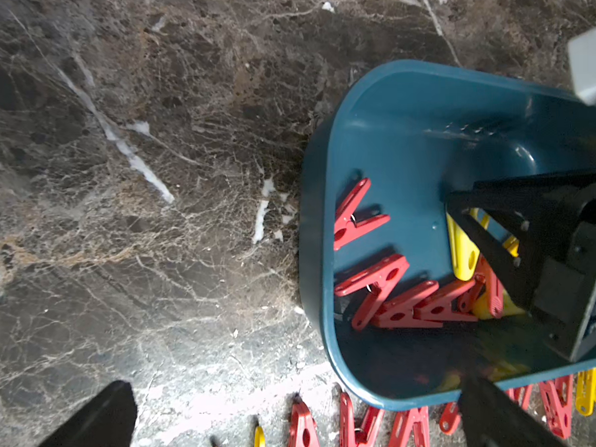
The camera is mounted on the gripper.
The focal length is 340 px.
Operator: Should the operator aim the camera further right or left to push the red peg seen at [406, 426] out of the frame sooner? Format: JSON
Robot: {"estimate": "left"}
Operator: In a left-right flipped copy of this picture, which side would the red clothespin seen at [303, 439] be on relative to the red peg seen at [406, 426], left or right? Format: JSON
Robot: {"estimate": "right"}
